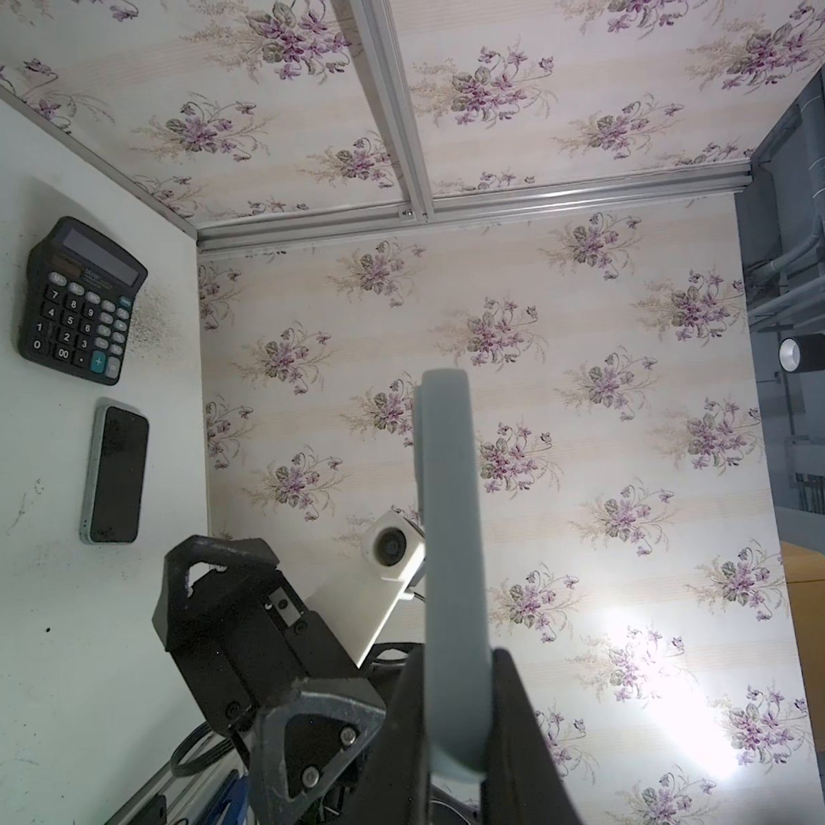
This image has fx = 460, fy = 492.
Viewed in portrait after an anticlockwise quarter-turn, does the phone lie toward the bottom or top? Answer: Bottom.
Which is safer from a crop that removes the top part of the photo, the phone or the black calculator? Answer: The phone.
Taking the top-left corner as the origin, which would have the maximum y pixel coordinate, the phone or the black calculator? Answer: The phone.
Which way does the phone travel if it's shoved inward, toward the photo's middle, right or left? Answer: Right.
